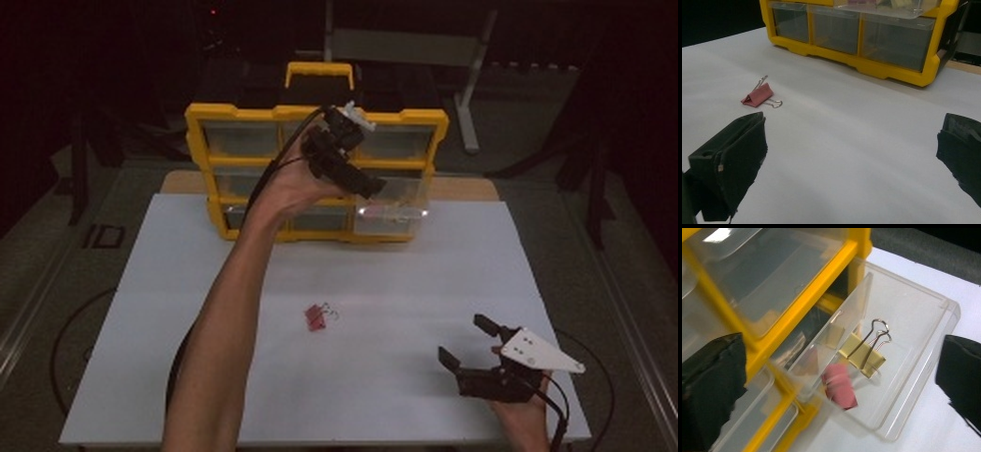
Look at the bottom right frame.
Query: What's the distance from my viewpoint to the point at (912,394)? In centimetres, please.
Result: 14.0 cm
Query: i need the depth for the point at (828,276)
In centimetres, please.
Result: 16.8 cm
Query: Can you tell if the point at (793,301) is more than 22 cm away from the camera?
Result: no
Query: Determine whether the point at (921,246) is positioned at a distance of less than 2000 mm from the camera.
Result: yes
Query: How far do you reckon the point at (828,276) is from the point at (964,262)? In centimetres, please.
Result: 128.4 cm
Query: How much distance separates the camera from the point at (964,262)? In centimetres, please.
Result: 118.3 cm
